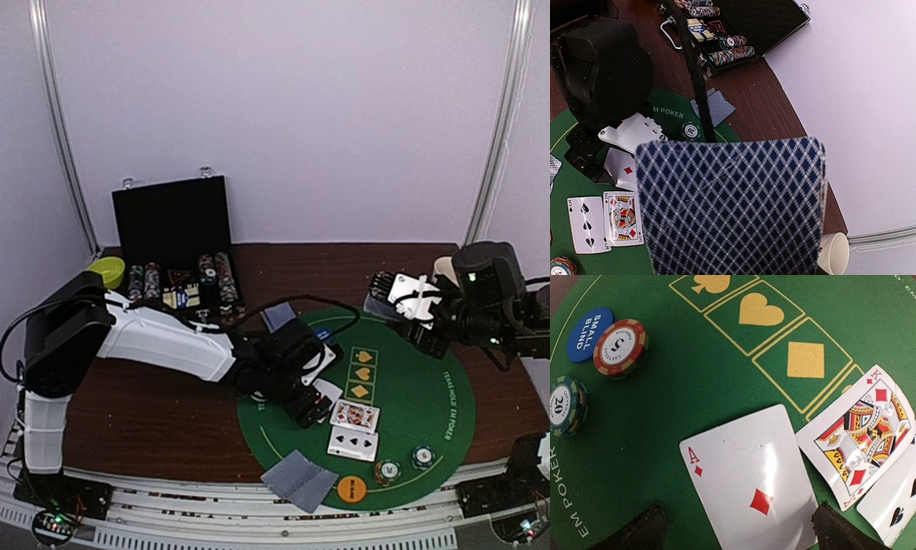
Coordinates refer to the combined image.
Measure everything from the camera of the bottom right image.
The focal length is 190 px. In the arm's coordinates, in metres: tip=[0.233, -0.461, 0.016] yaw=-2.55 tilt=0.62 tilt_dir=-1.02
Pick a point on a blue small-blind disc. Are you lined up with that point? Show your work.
Blue small-blind disc: at (584, 332)
Spot straight below the gripper: (740, 516)
Error right in the image ≈ -0.121 m
Error up in the image ≈ 0.118 m
Image right, in the arm's axes = (cos(yaw), sin(yaw)) = (cos(-2.55), sin(-2.55)) = (-0.830, -0.558)
Image up, in the arm's axes = (-sin(yaw), cos(yaw)) = (0.558, -0.830)
Move = error right · image right + error up · image up = -0.121 · (-0.830, -0.558) + 0.118 · (0.558, -0.830) = (0.166, -0.030) m
New position = tip + move = (0.233, -0.461) + (0.166, -0.030) = (0.399, -0.491) m
Length of the move = √(0.166² + (-0.030)²) = 0.169 m
Lined up (within 0.02 m)? 0.169 ≥ 0.02, so no
